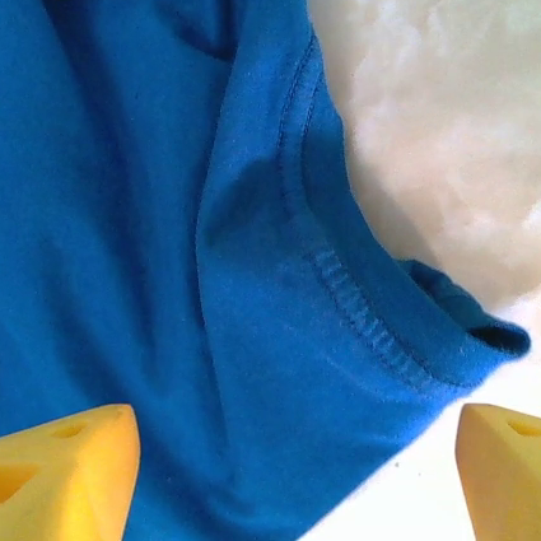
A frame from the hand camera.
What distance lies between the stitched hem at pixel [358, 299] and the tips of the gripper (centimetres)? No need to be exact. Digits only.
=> 6
